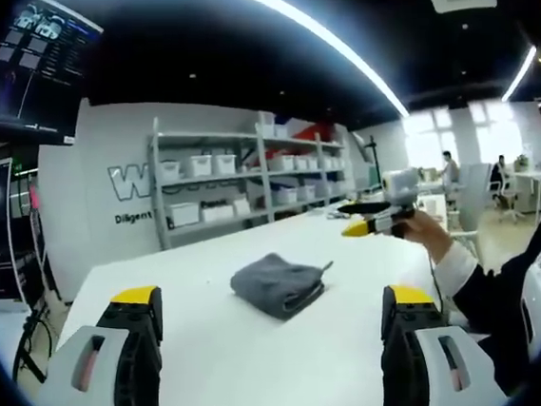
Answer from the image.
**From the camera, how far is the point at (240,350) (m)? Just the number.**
0.27

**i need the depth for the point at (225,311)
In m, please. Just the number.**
0.41

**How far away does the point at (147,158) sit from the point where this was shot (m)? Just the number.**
2.35

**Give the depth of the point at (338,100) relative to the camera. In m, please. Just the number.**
3.91

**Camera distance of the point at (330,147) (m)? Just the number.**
4.54

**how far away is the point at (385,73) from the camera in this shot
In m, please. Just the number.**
2.86

